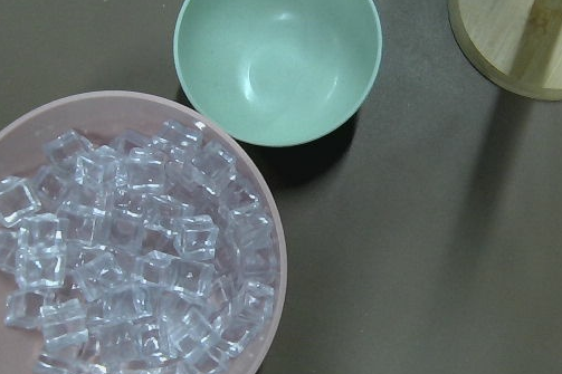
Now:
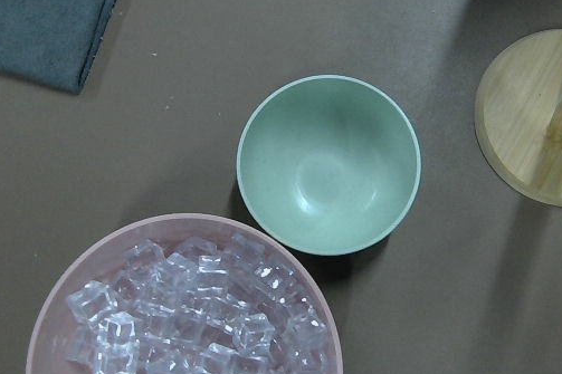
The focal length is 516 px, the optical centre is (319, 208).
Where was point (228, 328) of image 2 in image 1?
[170, 233]
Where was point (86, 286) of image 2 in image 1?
[3, 181]
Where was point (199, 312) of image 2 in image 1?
[137, 215]
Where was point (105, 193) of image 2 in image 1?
[38, 96]
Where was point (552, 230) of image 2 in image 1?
[534, 126]
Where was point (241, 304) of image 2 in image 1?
[184, 206]
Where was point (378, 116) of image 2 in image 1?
out of view
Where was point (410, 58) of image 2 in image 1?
out of view
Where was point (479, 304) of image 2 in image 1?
[453, 208]
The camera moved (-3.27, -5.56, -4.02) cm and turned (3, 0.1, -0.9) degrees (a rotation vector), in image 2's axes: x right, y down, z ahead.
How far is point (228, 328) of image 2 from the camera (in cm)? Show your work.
Match in image 1: (170, 233)
Lens distortion: small
With the camera's turn undone = (170, 233) rotated by (-3, -0.1, 0.9) degrees = (168, 258)
Shift in y = 258 - 328 = -70 px
Pixels from centre = 258 - 208 = 50 px
Depth = (focal length × move down - pixels from centre × move ahead) / shift = (516 × (-5.56) - 50 × (-4.02)) / (-70) = (-2868.96 - (-201)) / (-70) = -2667.96 / (-70) = 38.1 cm
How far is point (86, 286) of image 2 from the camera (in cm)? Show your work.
Match in image 1: (3, 181)
Lens distortion: small
With the camera's turn undone = (3, 181) rotated by (-3, -0.1, 0.9) degrees = (3, 203)
Shift in x = 3 - 86 = -83 px
Pixels from centre = 3 - 319 = -316 px
Depth = (focal length × move right - pixels from centre × move ahead) / shift = (516 × (-3.27) - (-316) × (-4.02)) / (-83) = (-1687.32 - 1270.32) / (-83) = -2957.64 / (-83) = 35.6 cm
